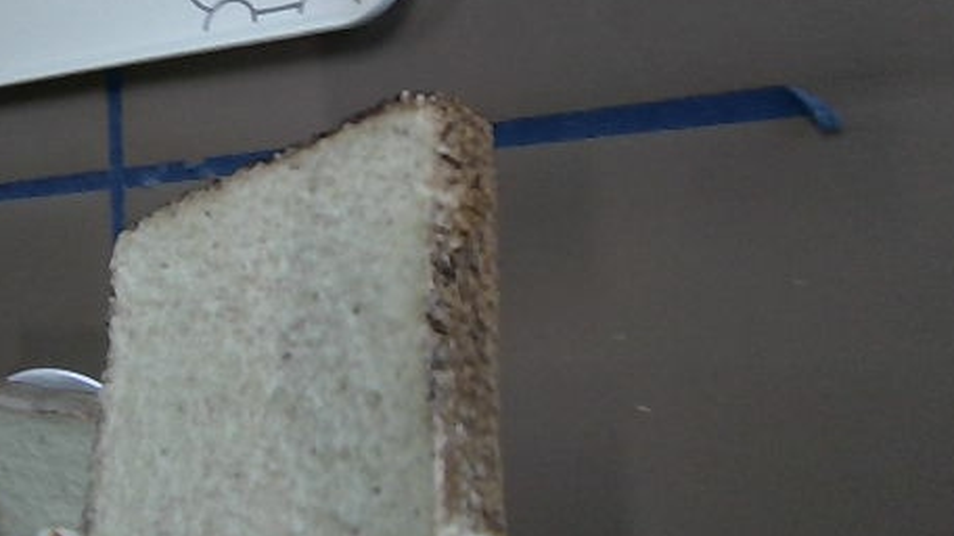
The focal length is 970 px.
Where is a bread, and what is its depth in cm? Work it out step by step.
Pixel: (30, 432)
Endpoints: (20, 382), (65, 526)
Size in pixels = sqrt((65 - 20)^2 + (526 - 382)^2) = 151 px
Real size: about 6.2 cm
Distance = focal length * real size / size in pixels = 970 * 6.2 / 151 = 39.8 cm
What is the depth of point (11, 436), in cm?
39.5
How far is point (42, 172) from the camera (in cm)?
46.8
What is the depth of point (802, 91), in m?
0.28
